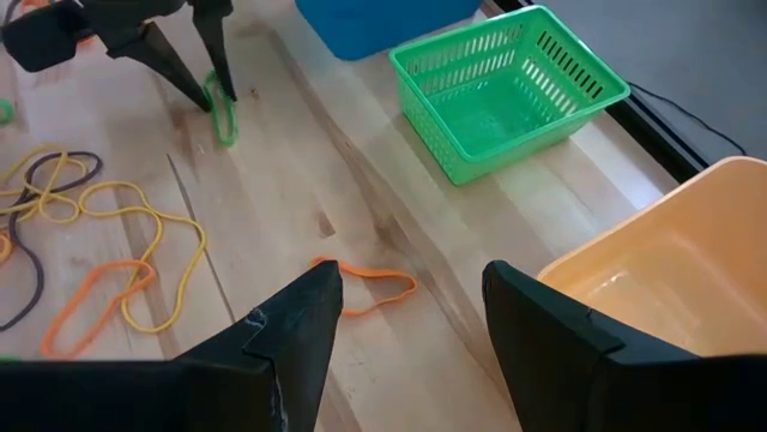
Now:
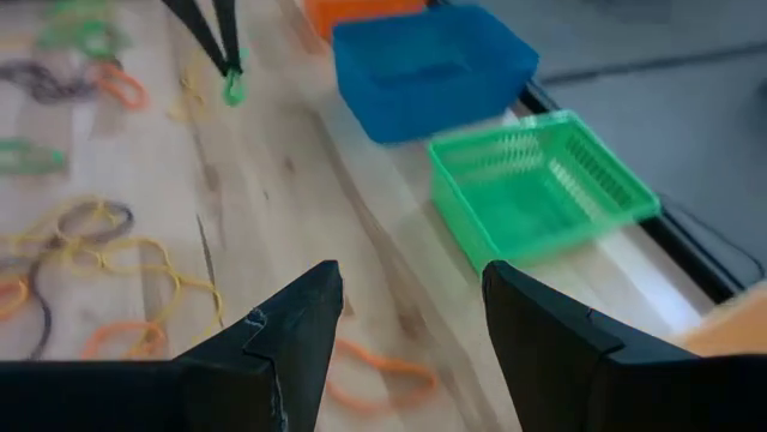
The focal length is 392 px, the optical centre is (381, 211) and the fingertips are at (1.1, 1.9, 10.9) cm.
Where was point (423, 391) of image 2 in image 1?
[405, 293]
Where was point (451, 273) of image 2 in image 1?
[425, 181]
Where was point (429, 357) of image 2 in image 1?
[409, 262]
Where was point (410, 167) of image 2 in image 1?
[377, 80]
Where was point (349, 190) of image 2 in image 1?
[318, 112]
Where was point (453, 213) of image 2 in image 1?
[424, 124]
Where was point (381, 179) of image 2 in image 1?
[349, 97]
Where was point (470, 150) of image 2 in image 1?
[435, 55]
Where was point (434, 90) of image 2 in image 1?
out of view
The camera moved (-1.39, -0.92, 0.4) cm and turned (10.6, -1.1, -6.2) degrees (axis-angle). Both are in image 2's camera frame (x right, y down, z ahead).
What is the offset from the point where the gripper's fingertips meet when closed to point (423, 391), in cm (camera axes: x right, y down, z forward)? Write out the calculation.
Match in image 1: (405, 293)
Lens distortion: small
With the camera's turn undone = (405, 293) rotated by (-10.6, 1.1, 6.2) degrees = (401, 375)
Parallax in x = 401 − 423 = -22 px
Pixels from centre = 401 − 381 = 20 px
Depth = (focal length × move right − pixels from centre × move ahead) / parallax = (392 × (-1.39) − 20 × 0.4) / (-22) = (-544.88 − 8) / (-22) = -552.88 / (-22) = 25.1 cm
Right of the camera = (x − centre x) × depth / focal length = (423 − 381) × 25.1 / 392 = 2.7 cm
Down from the camera = (y − centre y) × depth / focal length = (391 − 211) × 25.1 / 392 = 11.5 cm
Offset = (right, down, depth) − fingertips = (2.7, 11.5, 25.1) − (1.1, 1.9, 10.9) = (1.6, 9.6, 14.2) cm
Between the fingers? no
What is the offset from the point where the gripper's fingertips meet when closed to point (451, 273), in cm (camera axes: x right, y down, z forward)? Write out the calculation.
Match in image 1: (425, 181)
Lens distortion: small
With the camera's turn undone = (425, 181) rotated by (-10.6, 1.1, 6.2) degrees = (432, 259)
Parallax in x = 432 − 451 = -19 px
Pixels from centre = 432 − 381 = 51 px
Depth = (focal length × move right − pixels from centre × move ahead) / parallax = (392 × (-1.39) − 51 × 0.4) / (-19) = (-544.88 − 20.4) / (-19) = -565.28 / (-19) = 29.8 cm
Right of the camera = (x − centre x) × depth / focal length = (451 − 381) × 29.8 / 392 = 5.3 cm
Down from the camera = (y − centre y) × depth / focal length = (273 − 211) × 29.8 / 392 = 4.7 cm
Offset = (right, down, depth) − fingertips = (5.3, 4.7, 29.8) − (1.1, 1.9, 10.9) = (4.2, 2.8, 18.9) cm
Between the fingers? no
